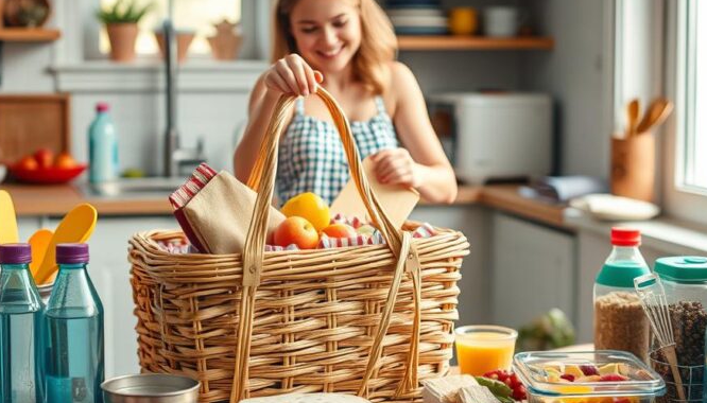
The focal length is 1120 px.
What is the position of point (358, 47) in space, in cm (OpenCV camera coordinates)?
(1, -35, 257)

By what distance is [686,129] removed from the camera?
3.28 m

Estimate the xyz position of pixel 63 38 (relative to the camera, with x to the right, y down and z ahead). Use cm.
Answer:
(-107, -60, 411)

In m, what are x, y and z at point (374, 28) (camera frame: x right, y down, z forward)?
(0.05, -0.39, 2.55)

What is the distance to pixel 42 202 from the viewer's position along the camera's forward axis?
134 inches

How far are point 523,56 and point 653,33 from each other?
3.26 feet

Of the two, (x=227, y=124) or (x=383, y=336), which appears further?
(x=227, y=124)

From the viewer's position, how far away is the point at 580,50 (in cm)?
389

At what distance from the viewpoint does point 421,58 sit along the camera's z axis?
437 cm

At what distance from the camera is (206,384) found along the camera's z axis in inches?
58.0

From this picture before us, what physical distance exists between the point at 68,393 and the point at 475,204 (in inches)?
104

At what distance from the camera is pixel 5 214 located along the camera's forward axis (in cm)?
159

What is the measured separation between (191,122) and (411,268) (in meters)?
2.83

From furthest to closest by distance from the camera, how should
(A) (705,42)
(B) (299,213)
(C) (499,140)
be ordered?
(C) (499,140) → (A) (705,42) → (B) (299,213)

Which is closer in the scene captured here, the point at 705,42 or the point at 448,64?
the point at 705,42

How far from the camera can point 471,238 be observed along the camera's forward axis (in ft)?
12.7

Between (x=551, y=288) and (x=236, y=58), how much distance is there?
1.61 metres

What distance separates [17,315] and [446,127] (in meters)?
2.90

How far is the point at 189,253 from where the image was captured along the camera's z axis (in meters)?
1.47

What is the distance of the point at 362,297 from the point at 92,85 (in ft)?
9.36

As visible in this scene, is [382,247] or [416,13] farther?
[416,13]

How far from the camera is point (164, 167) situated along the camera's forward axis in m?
4.21

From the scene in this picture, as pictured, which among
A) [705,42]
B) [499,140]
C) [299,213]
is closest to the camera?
[299,213]
